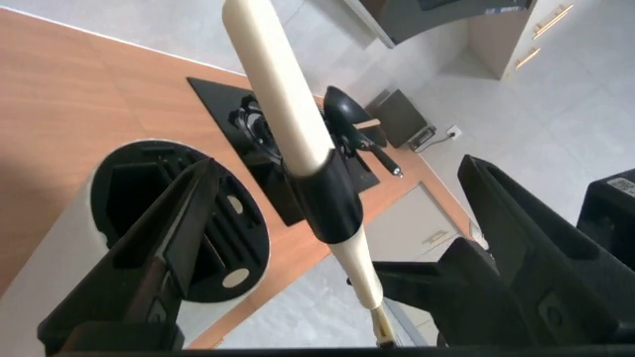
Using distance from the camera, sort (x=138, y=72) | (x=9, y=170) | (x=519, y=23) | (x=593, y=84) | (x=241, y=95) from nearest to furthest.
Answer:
(x=9, y=170) < (x=138, y=72) < (x=241, y=95) < (x=519, y=23) < (x=593, y=84)

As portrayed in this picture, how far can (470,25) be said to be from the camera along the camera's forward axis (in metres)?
1.56

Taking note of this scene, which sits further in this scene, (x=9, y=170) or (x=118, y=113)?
(x=118, y=113)

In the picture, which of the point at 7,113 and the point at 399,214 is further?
the point at 399,214

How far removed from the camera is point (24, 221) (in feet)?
1.05

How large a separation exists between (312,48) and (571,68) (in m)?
1.53

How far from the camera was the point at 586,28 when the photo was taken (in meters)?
1.64

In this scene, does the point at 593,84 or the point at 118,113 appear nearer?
the point at 118,113

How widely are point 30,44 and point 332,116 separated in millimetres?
748

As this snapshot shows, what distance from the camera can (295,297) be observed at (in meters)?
1.79

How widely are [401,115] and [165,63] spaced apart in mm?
1292

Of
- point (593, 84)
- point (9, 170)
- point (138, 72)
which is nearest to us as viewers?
point (9, 170)

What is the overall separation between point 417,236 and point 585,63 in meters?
1.29

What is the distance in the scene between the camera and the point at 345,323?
6.728ft

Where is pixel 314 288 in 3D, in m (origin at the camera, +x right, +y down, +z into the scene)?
(-0.015, 0.647, 1.971)

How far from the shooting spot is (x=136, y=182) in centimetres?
21.3

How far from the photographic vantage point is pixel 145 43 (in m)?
0.69

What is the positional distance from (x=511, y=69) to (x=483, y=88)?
0.647 ft

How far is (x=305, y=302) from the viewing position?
1.84m

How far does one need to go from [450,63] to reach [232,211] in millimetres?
2097

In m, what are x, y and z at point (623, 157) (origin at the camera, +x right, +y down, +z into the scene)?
(1.624, -0.134, 1.671)

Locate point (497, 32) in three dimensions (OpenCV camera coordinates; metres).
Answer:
(0.765, -0.635, 1.341)

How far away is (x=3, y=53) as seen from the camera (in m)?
0.42
